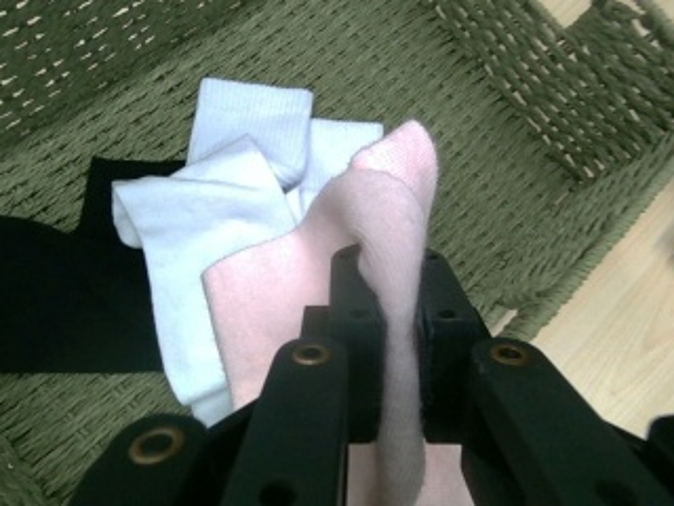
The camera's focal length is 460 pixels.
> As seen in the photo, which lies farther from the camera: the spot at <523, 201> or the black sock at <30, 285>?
The spot at <523, 201>.
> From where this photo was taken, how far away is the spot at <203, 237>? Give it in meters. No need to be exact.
0.24 meters.
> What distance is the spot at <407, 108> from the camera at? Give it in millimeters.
316 millimeters.
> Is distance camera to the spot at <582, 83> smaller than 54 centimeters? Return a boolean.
True
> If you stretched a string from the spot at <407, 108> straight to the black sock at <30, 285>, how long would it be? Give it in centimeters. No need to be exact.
25 centimeters.
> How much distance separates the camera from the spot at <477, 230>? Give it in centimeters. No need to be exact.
31 centimeters.
